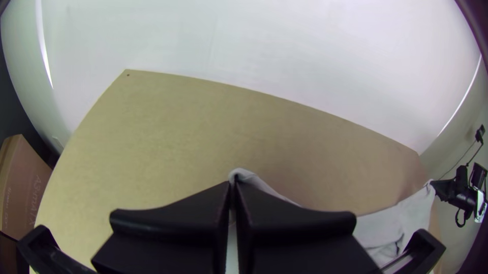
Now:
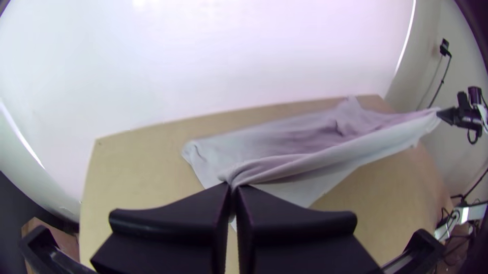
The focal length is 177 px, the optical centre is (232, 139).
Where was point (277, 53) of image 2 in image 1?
[366, 66]
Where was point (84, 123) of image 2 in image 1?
[120, 45]
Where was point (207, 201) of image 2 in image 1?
on the gripper
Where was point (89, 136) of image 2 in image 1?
[117, 63]
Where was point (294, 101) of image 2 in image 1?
[356, 124]
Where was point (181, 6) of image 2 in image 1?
out of view
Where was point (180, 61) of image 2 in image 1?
[274, 21]
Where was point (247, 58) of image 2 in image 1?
[339, 56]
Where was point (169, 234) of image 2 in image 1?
on the gripper
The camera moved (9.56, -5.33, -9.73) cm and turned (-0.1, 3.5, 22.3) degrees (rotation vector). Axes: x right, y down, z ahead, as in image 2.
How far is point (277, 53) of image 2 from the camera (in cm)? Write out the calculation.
In image 1: (366, 66)
Lens distortion: too large to triangulate
Depth ≈ 42.8 cm
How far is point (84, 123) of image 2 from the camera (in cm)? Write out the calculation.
In image 1: (120, 45)
Lens distortion: too large to triangulate
Depth ≈ 37.6 cm
